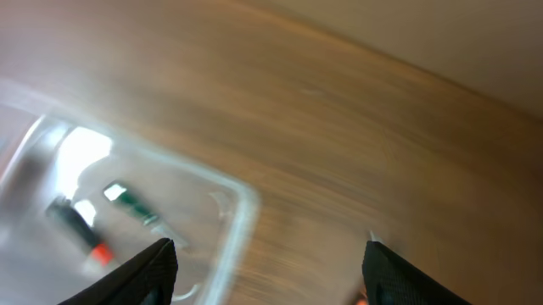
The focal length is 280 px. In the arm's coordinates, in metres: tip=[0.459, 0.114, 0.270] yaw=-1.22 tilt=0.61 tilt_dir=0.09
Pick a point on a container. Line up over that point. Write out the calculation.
Container: at (66, 156)
Where the gripper would land: (233, 209)
Gap right in the image ~ -0.214 m
Gap up in the image ~ 0.067 m
Image right, in the arm's axes = (cos(yaw), sin(yaw)) = (cos(-1.22), sin(-1.22)) = (0.344, -0.939)
Image up, in the arm's axes = (-sin(yaw), cos(yaw)) = (0.939, 0.344)
Move = gap right * image right + gap up * image up = -0.214 * (0.344, -0.939) + 0.067 * (0.939, 0.344) = (-0.011, 0.224) m
New position = tip + move = (0.459, 0.114) + (-0.011, 0.224) = (0.448, 0.338) m
Distance to move = sqrt((-0.011)**2 + 0.224**2) = 0.224 m
Lined up before the move (within 0.02 m)? 0.224 >= 0.02, so no
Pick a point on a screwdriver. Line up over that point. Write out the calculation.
Screwdriver: at (121, 196)
Where the gripper would land: (233, 209)
Gap right in the image ~ -0.143 m
Gap up in the image ~ 0.016 m
Image right, in the arm's axes = (cos(yaw), sin(yaw)) = (cos(-1.22), sin(-1.22)) = (0.344, -0.939)
Image up, in the arm's axes = (-sin(yaw), cos(yaw)) = (0.939, 0.344)
Move = gap right * image right + gap up * image up = -0.143 * (0.344, -0.939) + 0.016 * (0.939, 0.344) = (-0.034, 0.140) m
New position = tip + move = (0.459, 0.114) + (-0.034, 0.140) = (0.425, 0.254) m
Distance to move = sqrt((-0.034)**2 + 0.140**2) = 0.144 m
Lined up before the move (within 0.02 m)? 0.144 >= 0.02, so no
